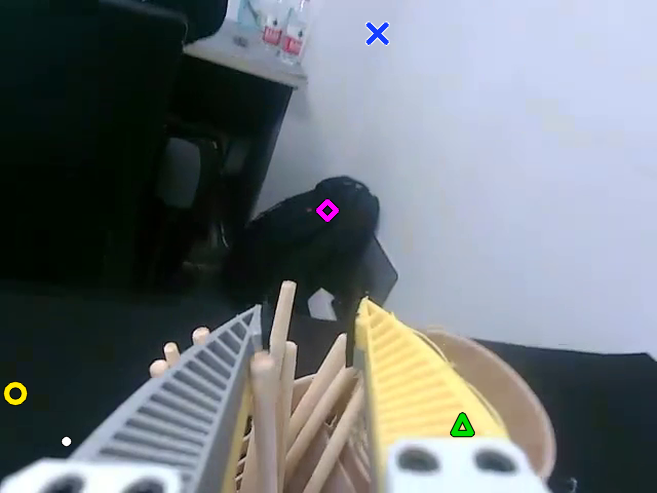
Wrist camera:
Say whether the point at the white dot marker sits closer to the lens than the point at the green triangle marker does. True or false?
false
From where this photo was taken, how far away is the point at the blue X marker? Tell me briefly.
119.9 centimetres or so.
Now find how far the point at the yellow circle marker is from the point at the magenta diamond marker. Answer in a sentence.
The distance is about 87.1 centimetres.
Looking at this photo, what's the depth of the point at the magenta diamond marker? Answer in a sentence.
The camera is 113.9 centimetres from the point at the magenta diamond marker.
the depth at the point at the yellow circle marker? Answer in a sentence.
The depth is 31.8 centimetres.
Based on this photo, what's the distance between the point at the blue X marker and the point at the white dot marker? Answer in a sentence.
I'd say 115.6 centimetres.
